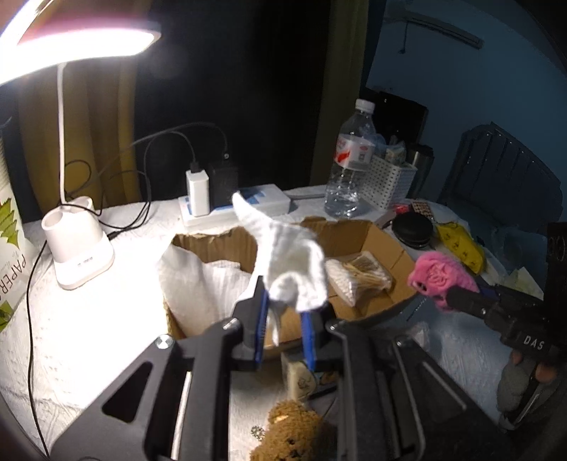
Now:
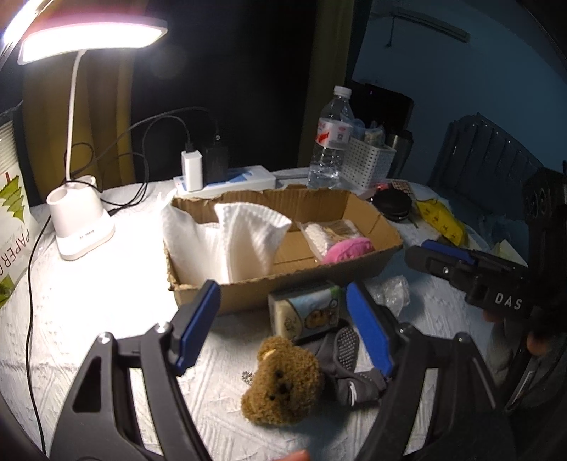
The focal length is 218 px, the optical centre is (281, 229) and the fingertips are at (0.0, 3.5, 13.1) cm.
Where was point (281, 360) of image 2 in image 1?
[294, 428]
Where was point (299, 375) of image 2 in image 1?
[312, 443]
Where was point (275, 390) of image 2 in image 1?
[286, 454]
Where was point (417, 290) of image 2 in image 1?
[436, 330]
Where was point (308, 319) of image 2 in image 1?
[323, 377]
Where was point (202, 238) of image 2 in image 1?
[209, 281]
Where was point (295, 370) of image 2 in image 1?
[307, 439]
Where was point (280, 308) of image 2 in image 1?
[293, 369]
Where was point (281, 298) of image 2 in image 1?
[295, 358]
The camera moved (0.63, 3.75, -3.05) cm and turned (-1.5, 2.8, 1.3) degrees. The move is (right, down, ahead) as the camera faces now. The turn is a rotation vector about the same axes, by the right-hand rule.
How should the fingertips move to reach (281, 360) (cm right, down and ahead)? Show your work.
Match in image 1: (294, 428)
Lens distortion: too large to triangulate
Estimated depth ≈ 13.3 cm
Right of the camera ≈ 0.0 cm
Down from the camera ≈ 9.2 cm
From the fingertips = (right, down, depth) - fingertips = (0.0, 9.2, 13.3) - (0.0, 3.5, 13.1) = (0.0, 5.7, 0.2) cm
If I closed now, would that point be between the fingertips? no
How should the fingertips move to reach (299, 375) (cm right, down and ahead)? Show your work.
Match in image 1: (312, 443)
Lens distortion: too large to triangulate
Estimated depth ≈ 12.3 cm
Right of the camera ≈ 1.2 cm
Down from the camera ≈ 9.9 cm
From the fingertips = (right, down, depth) - fingertips = (1.2, 9.9, 12.3) - (0.0, 3.5, 13.1) = (1.2, 6.4, -0.8) cm
If I closed now, would that point be between the fingertips? no
